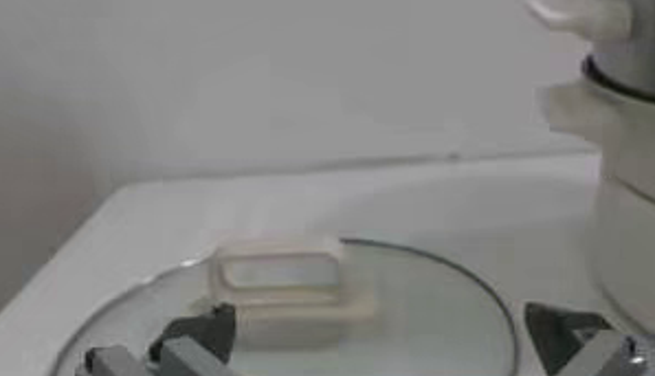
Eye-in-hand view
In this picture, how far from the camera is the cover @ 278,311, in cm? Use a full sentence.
The cover @ 278,311 has a depth from the camera of 44.6 centimeters.
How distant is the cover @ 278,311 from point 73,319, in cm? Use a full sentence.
A string stretched from point 73,319 to the cover @ 278,311 would measure 16.8 centimeters.
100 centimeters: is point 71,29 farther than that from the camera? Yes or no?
No.
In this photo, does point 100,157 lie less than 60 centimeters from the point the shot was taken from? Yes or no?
No.
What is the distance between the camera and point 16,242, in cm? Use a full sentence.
Point 16,242 lies at roughly 84.4 centimeters from the camera.
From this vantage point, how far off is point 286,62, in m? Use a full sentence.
Along the camera's viewing axis, point 286,62 is 0.747 meters out.
